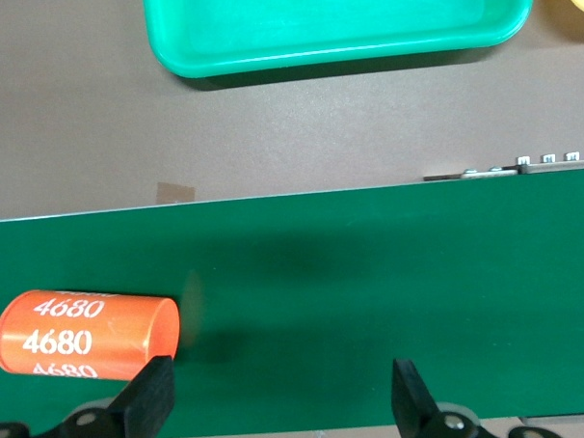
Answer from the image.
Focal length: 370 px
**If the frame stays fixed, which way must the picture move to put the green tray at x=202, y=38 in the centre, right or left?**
right

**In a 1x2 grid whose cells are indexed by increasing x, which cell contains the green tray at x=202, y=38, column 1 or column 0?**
column 0

